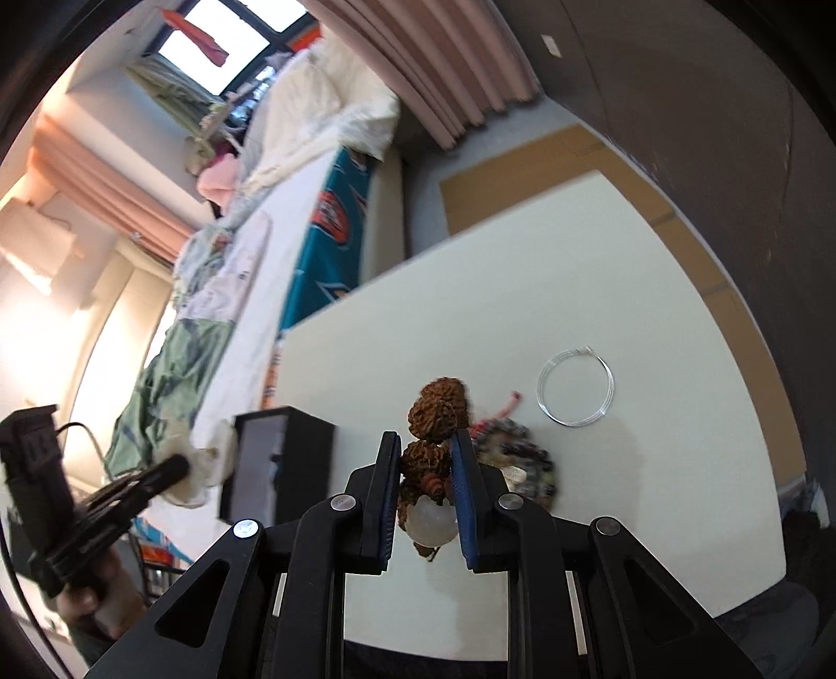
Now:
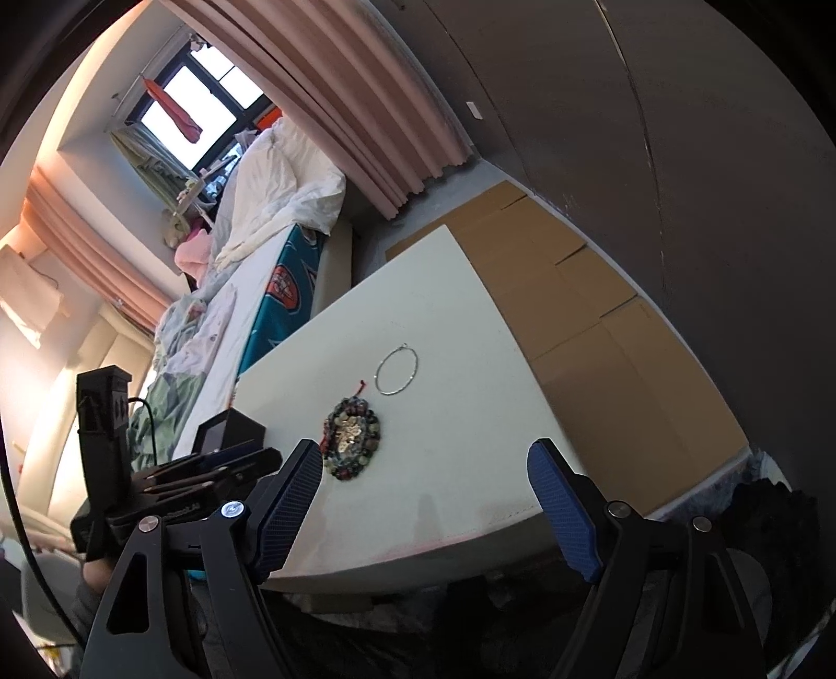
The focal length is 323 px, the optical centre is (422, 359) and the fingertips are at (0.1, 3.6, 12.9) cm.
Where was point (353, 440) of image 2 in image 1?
[512, 488]
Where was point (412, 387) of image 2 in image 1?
[608, 423]
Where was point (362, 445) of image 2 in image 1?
[532, 501]
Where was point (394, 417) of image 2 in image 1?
[583, 465]
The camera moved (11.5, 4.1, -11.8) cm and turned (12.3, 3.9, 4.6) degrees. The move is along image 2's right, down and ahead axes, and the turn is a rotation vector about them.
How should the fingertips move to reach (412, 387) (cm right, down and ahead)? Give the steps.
Same point in image 1: (608, 423)
Lens distortion: too large to triangulate
Depth by eye ~ 28.5 cm
Right of the camera = (x - centre x) * depth / focal length = (412 - 422) * 28.5 / 323 = -0.9 cm
Down from the camera = (y - centre y) * depth / focal length = (387 - 359) * 28.5 / 323 = 2.5 cm
From the fingertips = (right, down, depth) - fingertips = (-0.9, 2.5, 28.5) - (0.1, 3.6, 12.9) = (-1.0, -1.1, 15.6) cm
Between the fingers? no
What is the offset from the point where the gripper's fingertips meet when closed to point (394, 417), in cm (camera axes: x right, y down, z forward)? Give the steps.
Same point in image 1: (583, 465)
Lens distortion: too large to triangulate
Depth by eye ~ 27.8 cm
Right of the camera = (x - centre x) * depth / focal length = (394 - 422) * 27.8 / 323 = -2.4 cm
Down from the camera = (y - centre y) * depth / focal length = (417 - 359) * 27.8 / 323 = 5.0 cm
From the fingertips = (right, down, depth) - fingertips = (-2.4, 5.0, 27.8) - (0.1, 3.6, 12.9) = (-2.5, 1.4, 14.9) cm
Between the fingers? no
